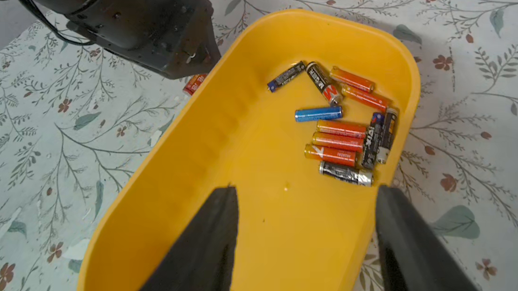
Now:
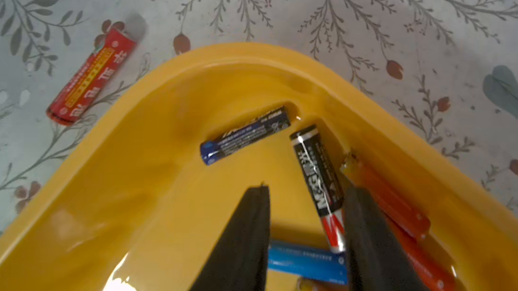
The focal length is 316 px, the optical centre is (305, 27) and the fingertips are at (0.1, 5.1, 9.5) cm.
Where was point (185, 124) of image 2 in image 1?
[260, 69]
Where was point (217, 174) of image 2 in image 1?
[276, 97]
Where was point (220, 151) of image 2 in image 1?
[277, 83]
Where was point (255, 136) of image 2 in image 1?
[291, 73]
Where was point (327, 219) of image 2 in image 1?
[324, 91]
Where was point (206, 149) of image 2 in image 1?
[270, 85]
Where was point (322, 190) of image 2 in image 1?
[320, 81]
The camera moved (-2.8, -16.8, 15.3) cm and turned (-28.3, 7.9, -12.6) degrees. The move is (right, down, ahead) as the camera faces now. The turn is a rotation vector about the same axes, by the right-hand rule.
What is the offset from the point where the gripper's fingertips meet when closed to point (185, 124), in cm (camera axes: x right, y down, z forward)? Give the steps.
Match in image 1: (260, 69)
Lens distortion: small
With the camera's turn undone = (260, 69) rotated by (28.3, -7.9, 12.6) degrees = (219, -111)
Disparity in y = -111 - 124 = -235 px
Pixels from centre = -111 - 27 = -138 px
Depth = (focal length * move down - pixels from centre * move ahead) / disparity = (316 * (-16.8) - (-138) * 15.3) / (-235) = (-5308.8 - (-2111.4)) / (-235) = -3197.4 / (-235) = 13.6 cm
Right of the camera ~ -5.2 cm
Down from the camera ~ 3.9 cm
From the fingertips = (right, down, depth) - fingertips = (-5.2, 3.9, 13.6) - (0.1, 5.1, 9.5) = (-5.3, -1.2, 4.1) cm
Between the fingers? no
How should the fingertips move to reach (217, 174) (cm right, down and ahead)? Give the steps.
Match in image 1: (276, 97)
Lens distortion: small
With the camera's turn undone = (276, 97) rotated by (28.3, -7.9, 12.6) degrees = (232, -75)
Disparity in y = -75 - 174 = -249 px
Pixels from centre = -75 - 27 = -102 px
Depth = (focal length * move down - pixels from centre * move ahead) / disparity = (316 * (-16.8) - (-102) * 15.3) / (-249) = (-5308.8 - (-1560.6)) / (-249) = -3748.2 / (-249) = 15.1 cm
Right of the camera ~ -4.2 cm
Down from the camera ~ 6.5 cm
From the fingertips = (right, down, depth) - fingertips = (-4.2, 6.5, 15.1) - (0.1, 5.1, 9.5) = (-4.3, 1.4, 5.6) cm
Between the fingers? no
